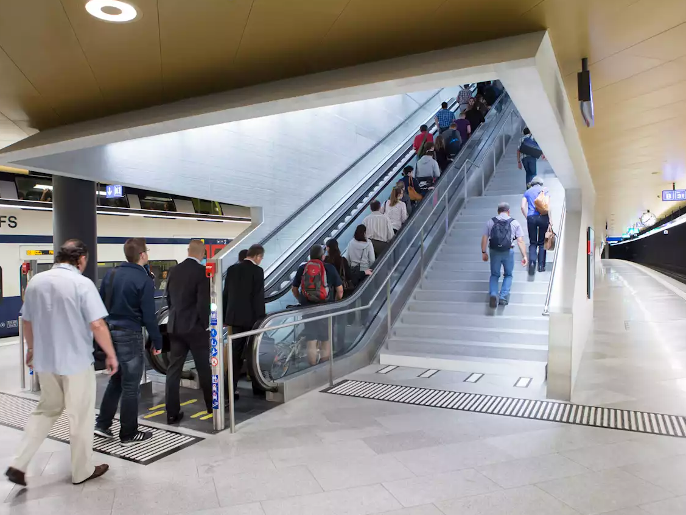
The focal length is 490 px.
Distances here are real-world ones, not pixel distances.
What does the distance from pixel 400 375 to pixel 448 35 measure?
14.4 feet

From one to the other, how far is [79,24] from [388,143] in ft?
39.1

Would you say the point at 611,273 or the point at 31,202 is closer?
the point at 31,202

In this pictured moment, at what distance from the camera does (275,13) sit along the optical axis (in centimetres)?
314

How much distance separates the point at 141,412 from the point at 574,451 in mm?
4107

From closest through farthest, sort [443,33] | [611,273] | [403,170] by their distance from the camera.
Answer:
[443,33], [403,170], [611,273]

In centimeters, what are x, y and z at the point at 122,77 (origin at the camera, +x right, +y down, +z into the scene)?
(-190, -155, 420)

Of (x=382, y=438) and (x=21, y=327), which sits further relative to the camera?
(x=21, y=327)

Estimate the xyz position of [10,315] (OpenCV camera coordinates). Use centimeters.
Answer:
(-715, 124, 1046)

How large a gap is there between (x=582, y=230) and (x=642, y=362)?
2.05 m

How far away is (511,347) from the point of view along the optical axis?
274 inches

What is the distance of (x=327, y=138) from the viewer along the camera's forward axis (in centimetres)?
1194

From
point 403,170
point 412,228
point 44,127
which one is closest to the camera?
point 44,127

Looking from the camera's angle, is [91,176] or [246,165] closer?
[91,176]

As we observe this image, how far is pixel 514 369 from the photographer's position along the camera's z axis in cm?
656

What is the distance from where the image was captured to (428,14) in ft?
10.4

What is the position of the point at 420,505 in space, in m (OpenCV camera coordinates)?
(0.48, 1.55, 3.10)

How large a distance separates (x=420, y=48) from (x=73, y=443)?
12.4ft

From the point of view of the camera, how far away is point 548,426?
4.57 meters

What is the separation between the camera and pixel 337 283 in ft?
22.3

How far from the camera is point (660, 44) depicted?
3.68 meters

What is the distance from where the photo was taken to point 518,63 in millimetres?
3237

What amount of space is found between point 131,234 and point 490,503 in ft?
39.1
